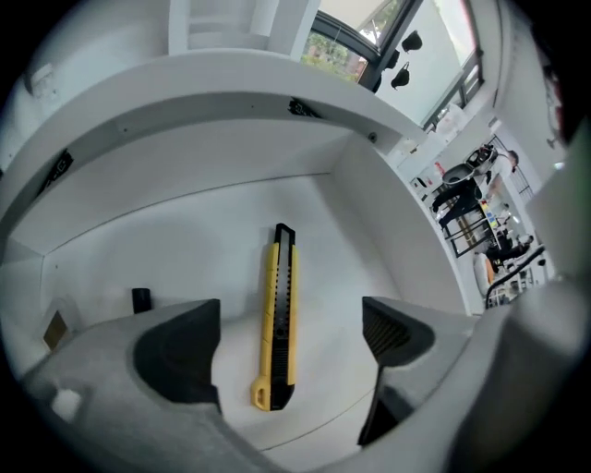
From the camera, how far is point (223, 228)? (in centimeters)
14.3 centimetres
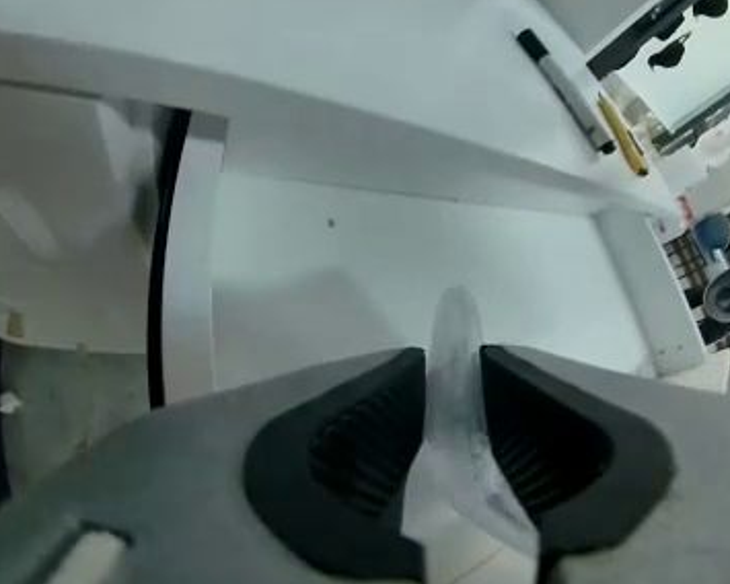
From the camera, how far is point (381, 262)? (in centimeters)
22.5 centimetres
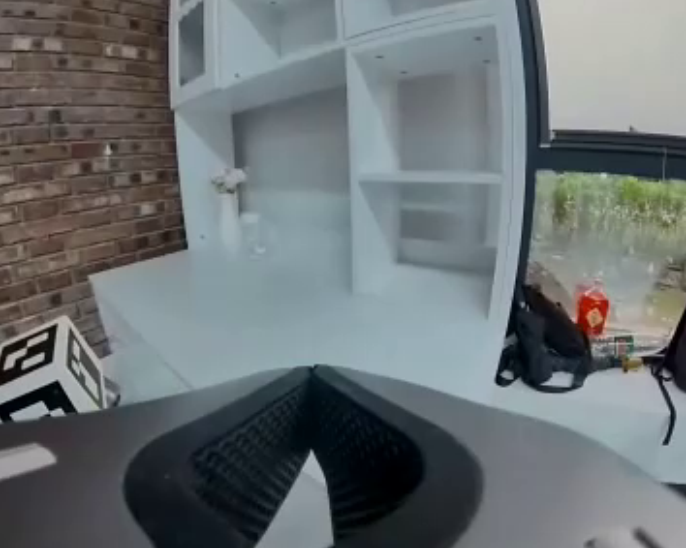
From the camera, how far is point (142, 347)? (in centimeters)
47.9 centimetres
